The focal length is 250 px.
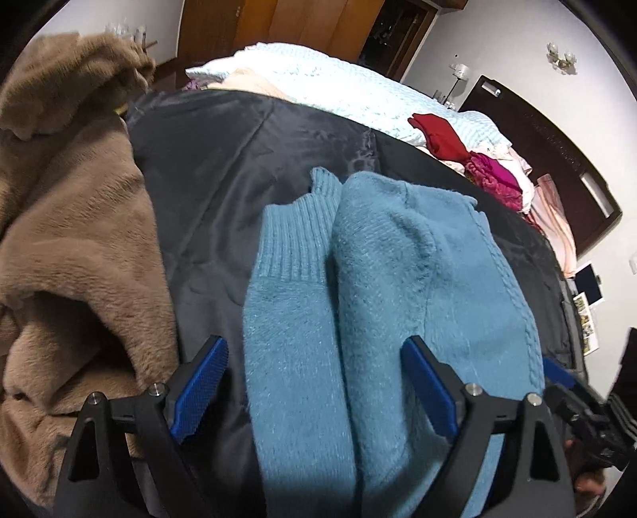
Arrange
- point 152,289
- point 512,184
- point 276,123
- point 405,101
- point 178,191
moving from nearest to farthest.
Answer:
1. point 152,289
2. point 178,191
3. point 276,123
4. point 512,184
5. point 405,101

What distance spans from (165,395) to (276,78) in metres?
1.06

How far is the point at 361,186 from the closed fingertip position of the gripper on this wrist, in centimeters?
8.8

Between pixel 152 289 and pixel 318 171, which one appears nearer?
pixel 152 289

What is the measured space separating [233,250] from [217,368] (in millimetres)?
100

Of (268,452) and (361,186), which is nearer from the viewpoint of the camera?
(268,452)

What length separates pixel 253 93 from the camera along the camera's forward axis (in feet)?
1.06

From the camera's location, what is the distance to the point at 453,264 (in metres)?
0.15

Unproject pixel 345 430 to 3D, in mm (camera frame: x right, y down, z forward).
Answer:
(15, 74, 96)

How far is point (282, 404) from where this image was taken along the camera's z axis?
0.324 feet

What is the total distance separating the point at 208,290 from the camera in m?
0.16

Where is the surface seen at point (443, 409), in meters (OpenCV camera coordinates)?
(0.045, 0.048, 0.067)

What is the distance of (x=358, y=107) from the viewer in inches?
31.52

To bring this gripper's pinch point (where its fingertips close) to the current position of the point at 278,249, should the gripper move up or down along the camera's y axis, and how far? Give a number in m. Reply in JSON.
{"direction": "up", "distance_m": 0.049}

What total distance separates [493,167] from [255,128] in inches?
40.28

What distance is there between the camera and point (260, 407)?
0.316ft

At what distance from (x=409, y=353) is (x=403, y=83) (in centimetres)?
404.0

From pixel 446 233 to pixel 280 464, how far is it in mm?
173

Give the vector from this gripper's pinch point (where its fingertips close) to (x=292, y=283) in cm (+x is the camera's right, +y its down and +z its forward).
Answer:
(-1.2, -2.9, 0.7)

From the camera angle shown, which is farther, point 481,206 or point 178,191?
point 481,206

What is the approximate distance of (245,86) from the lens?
515 millimetres

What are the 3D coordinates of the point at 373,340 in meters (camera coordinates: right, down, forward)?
(0.027, 0.031, 0.107)

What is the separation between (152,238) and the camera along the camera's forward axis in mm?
130

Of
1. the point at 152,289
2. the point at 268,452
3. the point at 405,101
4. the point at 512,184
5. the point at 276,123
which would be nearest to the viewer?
the point at 268,452

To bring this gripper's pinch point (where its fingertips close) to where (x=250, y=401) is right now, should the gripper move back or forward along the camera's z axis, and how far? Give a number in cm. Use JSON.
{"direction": "back", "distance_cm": 3.2}

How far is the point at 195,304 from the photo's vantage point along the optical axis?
150 millimetres

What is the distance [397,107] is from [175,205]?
1228 millimetres
